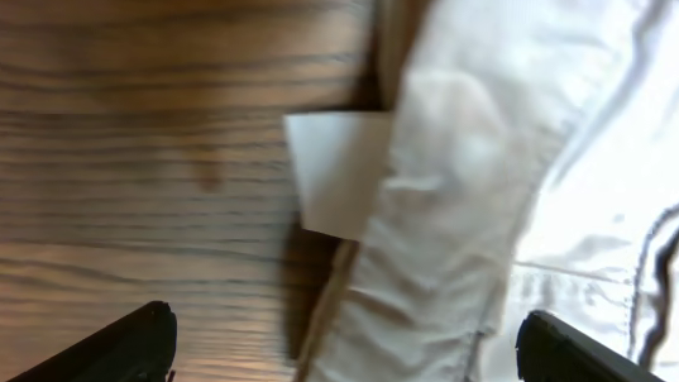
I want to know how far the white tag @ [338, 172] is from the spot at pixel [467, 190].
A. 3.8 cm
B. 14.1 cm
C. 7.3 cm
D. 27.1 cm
A
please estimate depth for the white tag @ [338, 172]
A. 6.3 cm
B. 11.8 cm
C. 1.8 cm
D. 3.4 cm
B
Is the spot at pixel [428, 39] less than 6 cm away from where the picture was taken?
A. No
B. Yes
A
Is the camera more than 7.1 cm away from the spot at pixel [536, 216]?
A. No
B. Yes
B
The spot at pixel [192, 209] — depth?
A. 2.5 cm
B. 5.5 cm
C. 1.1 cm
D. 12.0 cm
D
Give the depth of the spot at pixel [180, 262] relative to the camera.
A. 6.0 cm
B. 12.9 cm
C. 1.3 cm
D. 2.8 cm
B
